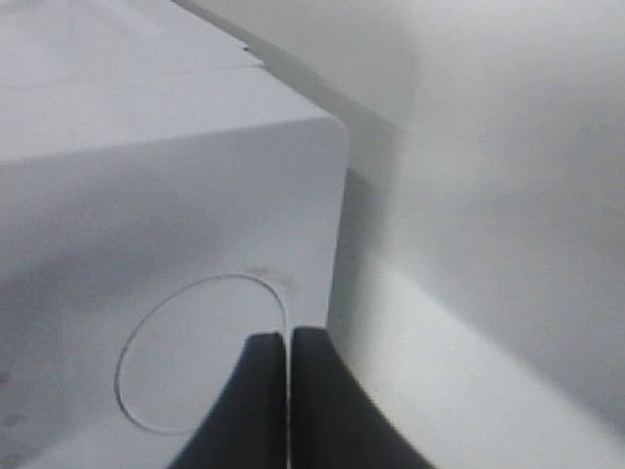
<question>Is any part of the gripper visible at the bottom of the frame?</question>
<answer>Yes, the dark tips are.</answer>
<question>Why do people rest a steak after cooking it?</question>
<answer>Resting helps it keep more of its juices when it's cut.</answer>
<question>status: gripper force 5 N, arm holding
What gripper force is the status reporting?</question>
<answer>5 N</answer>
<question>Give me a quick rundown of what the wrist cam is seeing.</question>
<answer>It's a close-up of a white, box-like object with rounded edges, on the left side of the frame. Its front face has a circular outline, and the dark gripper tips are at the bottom. The rest is a plain pale background with soft shadows.</answer>
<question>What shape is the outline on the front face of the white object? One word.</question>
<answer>Round</answer>
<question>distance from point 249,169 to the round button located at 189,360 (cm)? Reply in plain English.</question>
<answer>distance from point 249,169 to the round button located at 189,360 is roughly 3.8 centimeters</answer>
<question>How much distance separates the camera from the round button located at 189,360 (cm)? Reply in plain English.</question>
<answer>The camera depth at the round button located at 189,360 is 13.2 centimeters.</answer>
